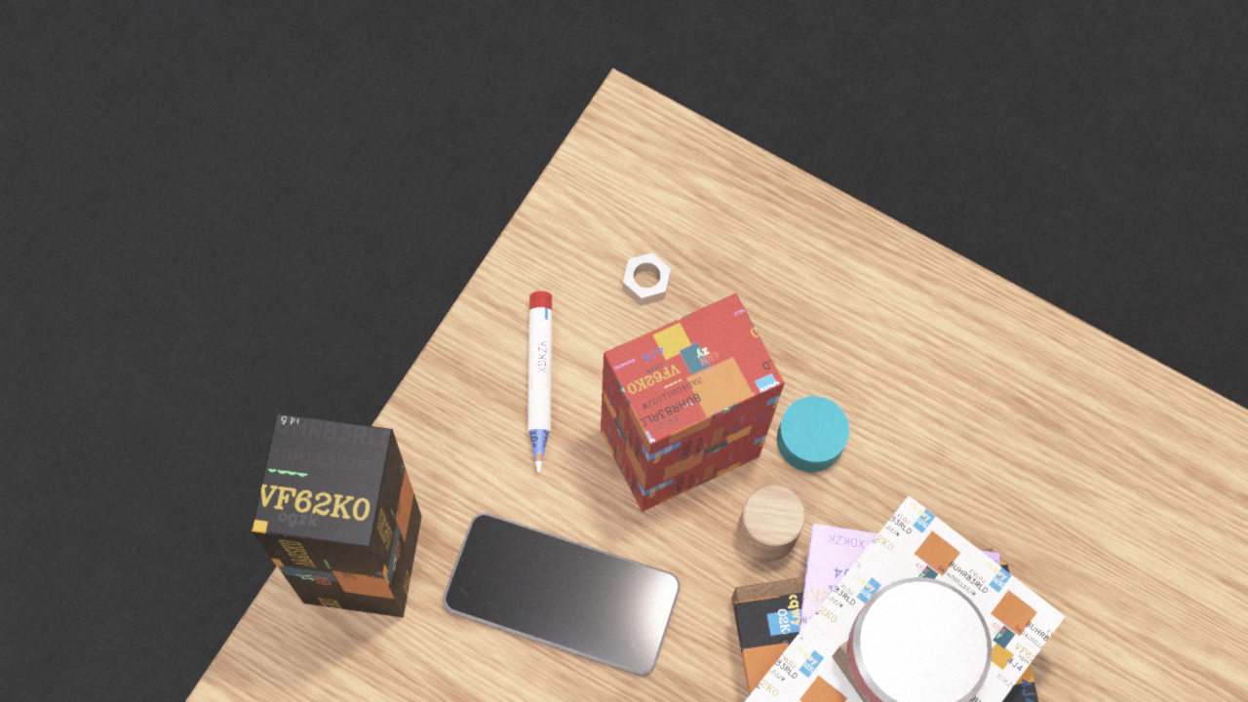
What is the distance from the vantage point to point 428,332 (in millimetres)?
2130

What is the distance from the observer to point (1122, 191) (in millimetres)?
2216

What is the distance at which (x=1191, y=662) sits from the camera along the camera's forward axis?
1234 mm

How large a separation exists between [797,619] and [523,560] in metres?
0.197

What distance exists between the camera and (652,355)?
112.2cm

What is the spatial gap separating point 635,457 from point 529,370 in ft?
0.453

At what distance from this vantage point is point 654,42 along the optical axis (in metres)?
2.271

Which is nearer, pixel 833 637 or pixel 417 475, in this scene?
pixel 833 637

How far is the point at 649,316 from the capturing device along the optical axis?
51.64 inches

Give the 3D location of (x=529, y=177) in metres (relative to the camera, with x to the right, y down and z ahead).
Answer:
(-0.117, -0.216, 2.202)

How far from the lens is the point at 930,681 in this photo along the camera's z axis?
1.067m

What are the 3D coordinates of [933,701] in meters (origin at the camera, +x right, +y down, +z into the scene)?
(0.186, 0.211, 1.063)

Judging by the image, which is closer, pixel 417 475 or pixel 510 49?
pixel 417 475

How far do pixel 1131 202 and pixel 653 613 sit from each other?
1.216 meters

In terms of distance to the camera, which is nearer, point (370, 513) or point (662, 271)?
point (370, 513)

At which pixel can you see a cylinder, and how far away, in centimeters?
(812, 434), 125.5 centimeters

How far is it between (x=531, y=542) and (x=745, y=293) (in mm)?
248

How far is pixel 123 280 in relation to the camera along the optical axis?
2143 mm
